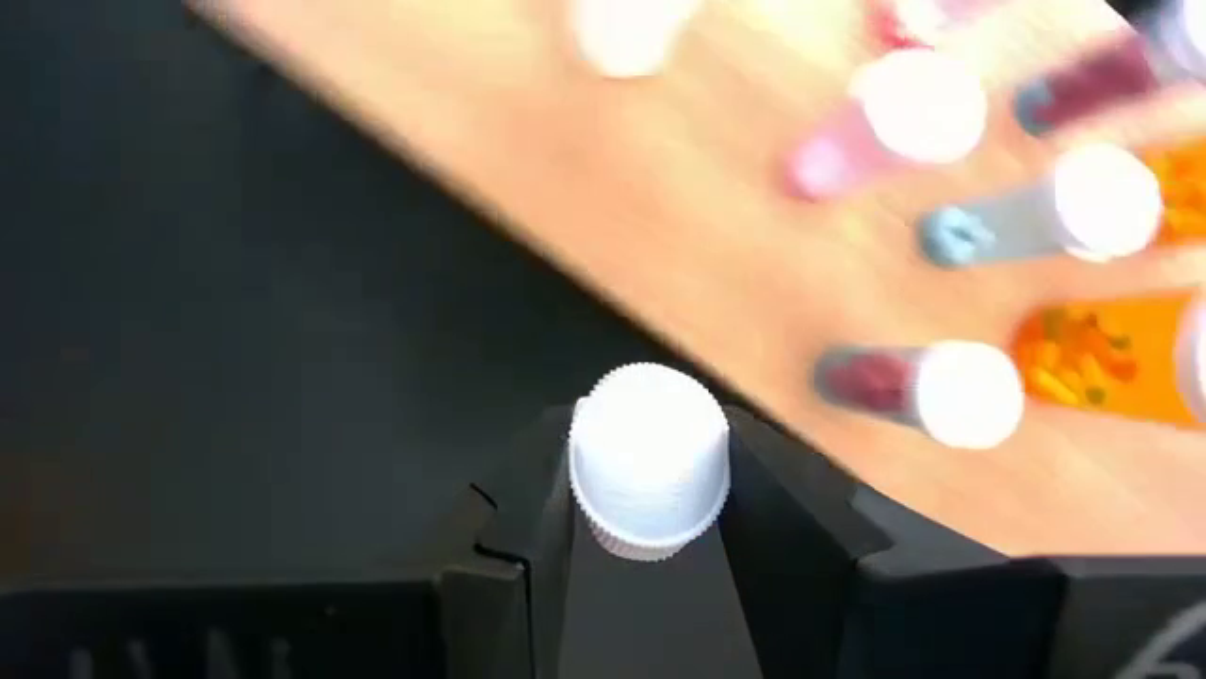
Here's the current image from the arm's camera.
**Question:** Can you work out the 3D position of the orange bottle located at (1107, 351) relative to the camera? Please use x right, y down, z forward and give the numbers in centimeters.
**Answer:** (15.4, 0.4, 18.5)

